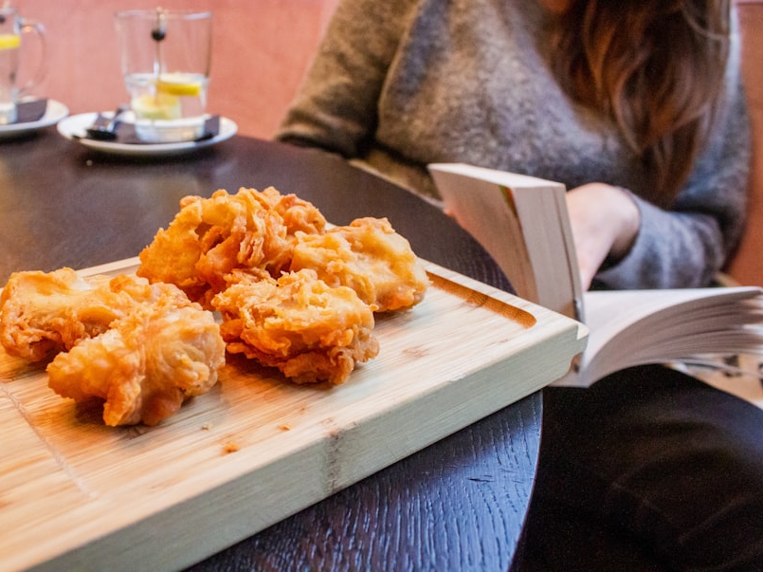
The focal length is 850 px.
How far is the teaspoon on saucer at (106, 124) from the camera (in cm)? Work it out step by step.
Opposite edges: (86, 135), (125, 109)
True size ~ 4.1 cm
Apparent size = sqrt((125 - 86)**2 + (135 - 109)**2) = 47 px
Depth = focal length * true size / apparent size = 850 * 4.1 / 47 = 74.1 cm
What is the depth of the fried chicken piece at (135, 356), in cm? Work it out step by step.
Opposite edges: (56, 394), (208, 311)
True size ~ 6.3 cm
Apparent size = sqrt((208 - 56)**2 + (394 - 311)**2) = 173 px
Depth = focal length * true size / apparent size = 850 * 6.3 / 173 = 31.0 cm
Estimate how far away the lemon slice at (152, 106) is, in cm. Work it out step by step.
Opposite edges: (130, 105), (180, 105)
True size ~ 4.3 cm
Apparent size = 180 - 130 = 50 px
Depth = focal length * true size / apparent size = 850 * 4.3 / 50 = 73.1 cm
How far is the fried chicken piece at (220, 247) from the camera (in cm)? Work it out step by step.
Opposite edges: (141, 277), (312, 204)
True size ~ 9.1 cm
Apparent size = sqrt((312 - 141)**2 + (277 - 204)**2) = 186 px
Depth = focal length * true size / apparent size = 850 * 9.1 / 186 = 41.6 cm
